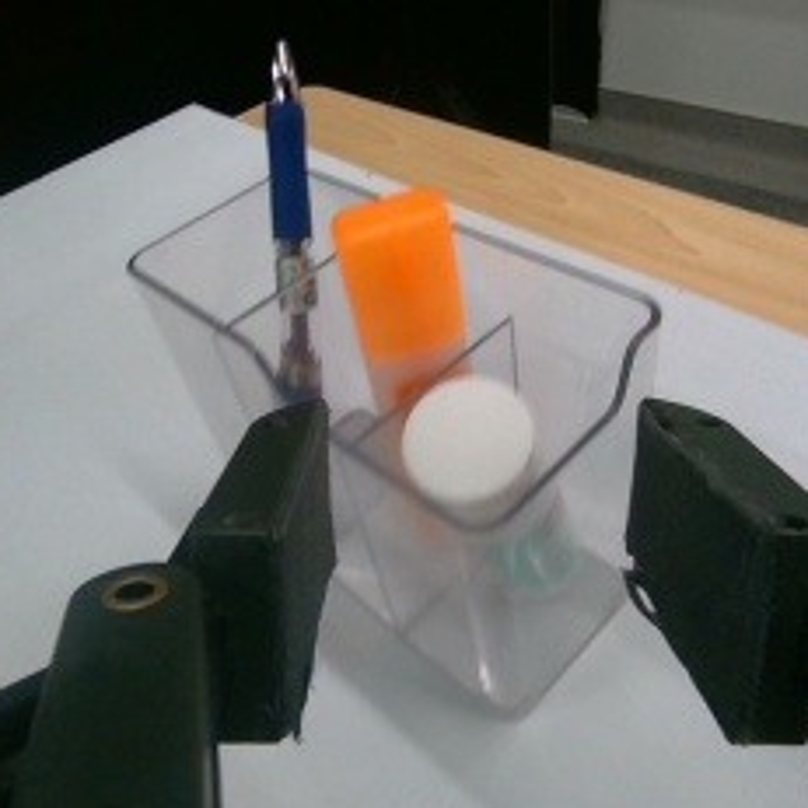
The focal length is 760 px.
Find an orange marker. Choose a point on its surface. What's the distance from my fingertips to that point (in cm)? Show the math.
Where the fingertips would meet: at (475, 463), depth ≈ 11.2 cm
Orange marker: at (393, 232), depth ≈ 16.1 cm
Forward = object depth - fingertip depth = 16.1 - 11.2 = 4.9 cm
Right of the fingertips ≈ -1.3 cm
Down from the fingertips ≈ -4.6 cm
Total distance = √(forward² + right² + down²) = √(4.9² + (-1.3)² + (-4.6)²) = 6.8 cm
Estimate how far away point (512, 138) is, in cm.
136.6
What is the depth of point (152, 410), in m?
0.314
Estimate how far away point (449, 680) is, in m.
0.212
